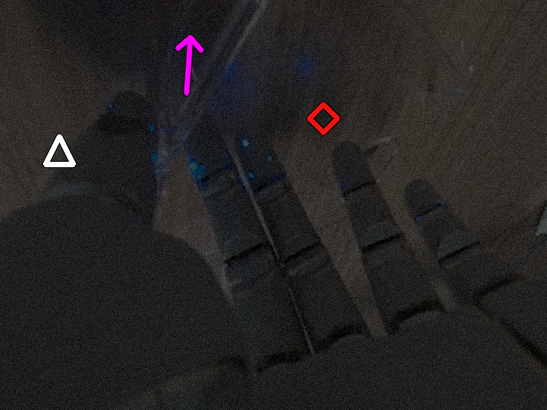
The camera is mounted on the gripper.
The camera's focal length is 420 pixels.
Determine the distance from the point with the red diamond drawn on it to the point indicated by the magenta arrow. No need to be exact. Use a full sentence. The real-world distance between the point with the red diamond drawn on it and the point indicated by the magenta arrow is approximately 8 cm.
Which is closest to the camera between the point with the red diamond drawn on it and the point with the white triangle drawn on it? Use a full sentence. Looking at the point with the red diamond drawn on it and the point with the white triangle drawn on it, the camera sits closer to the point with the white triangle drawn on it.
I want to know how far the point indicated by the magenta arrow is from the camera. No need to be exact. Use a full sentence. From the lens, the point indicated by the magenta arrow is about 16 cm away.
